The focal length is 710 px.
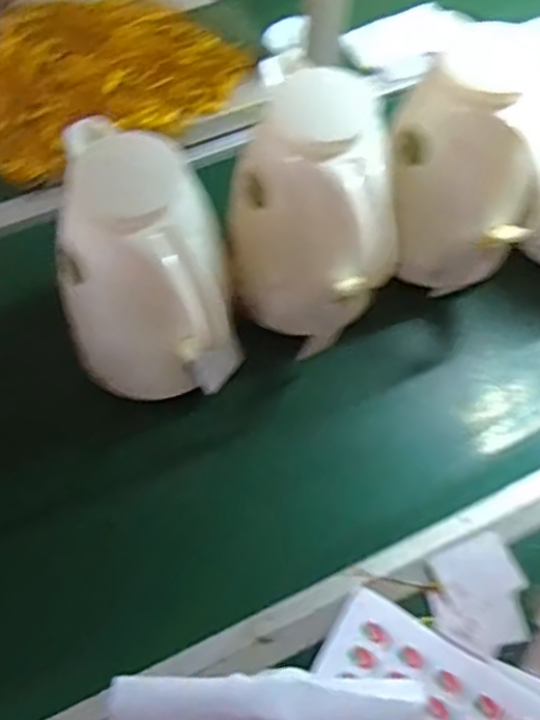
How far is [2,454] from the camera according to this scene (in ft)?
2.200

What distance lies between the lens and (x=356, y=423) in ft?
2.426

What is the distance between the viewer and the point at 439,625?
0.628 metres

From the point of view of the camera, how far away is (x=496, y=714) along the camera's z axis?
0.604 meters

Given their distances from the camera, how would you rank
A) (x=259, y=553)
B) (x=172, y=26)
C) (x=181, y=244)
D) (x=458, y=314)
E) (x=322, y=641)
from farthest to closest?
(x=172, y=26) > (x=458, y=314) > (x=259, y=553) > (x=322, y=641) > (x=181, y=244)

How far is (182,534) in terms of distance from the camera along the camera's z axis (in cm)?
69.6

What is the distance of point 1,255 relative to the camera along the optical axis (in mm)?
827

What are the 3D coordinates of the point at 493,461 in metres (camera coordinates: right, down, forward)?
(0.218, 0.097, 0.732)

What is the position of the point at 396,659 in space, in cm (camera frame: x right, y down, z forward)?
(10.0, 23.9, 60.6)

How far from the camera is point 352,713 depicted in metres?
0.549

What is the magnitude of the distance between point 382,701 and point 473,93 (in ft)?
1.654

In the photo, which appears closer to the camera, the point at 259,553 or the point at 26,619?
the point at 26,619

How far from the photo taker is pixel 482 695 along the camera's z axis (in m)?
0.612

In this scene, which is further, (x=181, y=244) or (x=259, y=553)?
(x=259, y=553)

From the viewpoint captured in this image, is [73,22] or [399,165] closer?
[399,165]

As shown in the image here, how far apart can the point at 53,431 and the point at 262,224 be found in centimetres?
28.3

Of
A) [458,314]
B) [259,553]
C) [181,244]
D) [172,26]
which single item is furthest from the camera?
[172,26]

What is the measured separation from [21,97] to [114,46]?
0.445 feet

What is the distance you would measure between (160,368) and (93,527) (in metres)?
0.161

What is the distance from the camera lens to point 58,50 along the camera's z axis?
0.856 m

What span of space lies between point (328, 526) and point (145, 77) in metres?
0.567

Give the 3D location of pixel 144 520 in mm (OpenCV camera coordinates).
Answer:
(-121, 152, 686)

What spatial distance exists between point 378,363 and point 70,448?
321 mm
